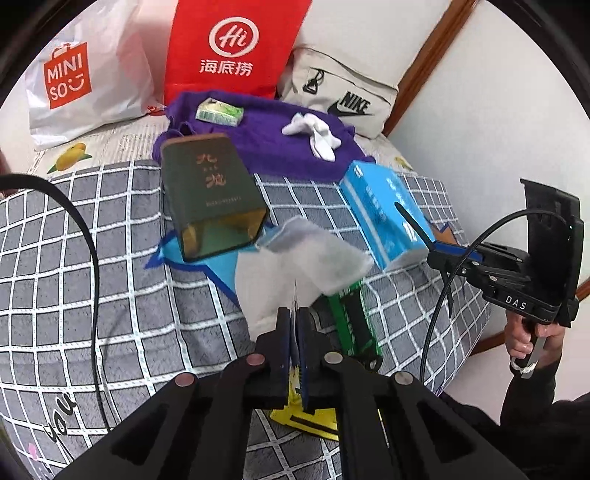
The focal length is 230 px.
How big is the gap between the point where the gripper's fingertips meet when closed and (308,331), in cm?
3.7

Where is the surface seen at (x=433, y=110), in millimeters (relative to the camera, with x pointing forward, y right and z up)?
(531, 480, 491)

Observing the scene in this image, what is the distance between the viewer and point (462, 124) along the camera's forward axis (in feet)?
1.521

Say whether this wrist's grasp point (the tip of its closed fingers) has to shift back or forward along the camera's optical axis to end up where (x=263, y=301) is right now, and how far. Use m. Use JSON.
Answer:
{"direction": "forward", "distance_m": 0.039}

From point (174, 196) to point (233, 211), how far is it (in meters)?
0.054

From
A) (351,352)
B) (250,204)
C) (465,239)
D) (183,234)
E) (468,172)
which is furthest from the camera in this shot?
(468,172)

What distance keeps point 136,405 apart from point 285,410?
0.397ft

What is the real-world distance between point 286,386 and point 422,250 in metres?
0.267

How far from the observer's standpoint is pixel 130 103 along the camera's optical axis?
0.775ft

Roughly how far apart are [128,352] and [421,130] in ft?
2.981

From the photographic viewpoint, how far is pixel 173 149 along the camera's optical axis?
0.608ft

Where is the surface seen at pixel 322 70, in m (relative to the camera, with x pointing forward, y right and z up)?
(0.363, 0.069, 0.399)

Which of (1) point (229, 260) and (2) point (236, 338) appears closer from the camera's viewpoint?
(2) point (236, 338)

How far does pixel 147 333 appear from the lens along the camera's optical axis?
0.152m

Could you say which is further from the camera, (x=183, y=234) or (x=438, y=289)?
(x=438, y=289)

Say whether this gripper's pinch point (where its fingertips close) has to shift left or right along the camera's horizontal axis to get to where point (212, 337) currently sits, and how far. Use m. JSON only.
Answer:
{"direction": "left", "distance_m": 0.066}

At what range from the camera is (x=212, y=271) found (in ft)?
0.680

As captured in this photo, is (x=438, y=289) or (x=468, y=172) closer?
(x=438, y=289)

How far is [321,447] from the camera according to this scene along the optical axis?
0.149 m

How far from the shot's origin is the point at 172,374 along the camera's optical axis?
0.468ft

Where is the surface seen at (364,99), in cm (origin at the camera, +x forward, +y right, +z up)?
(43.1, 17.8, 37.9)

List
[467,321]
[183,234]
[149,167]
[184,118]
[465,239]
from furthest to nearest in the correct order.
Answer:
[465,239] > [467,321] > [184,118] > [149,167] > [183,234]

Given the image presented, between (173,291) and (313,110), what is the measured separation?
44.8 cm

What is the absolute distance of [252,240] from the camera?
0.758 ft

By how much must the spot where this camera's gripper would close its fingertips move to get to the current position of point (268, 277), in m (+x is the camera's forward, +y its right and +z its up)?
(0.044, -0.017, 0.018)

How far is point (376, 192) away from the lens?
0.281 metres

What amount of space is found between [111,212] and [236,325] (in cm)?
18.3
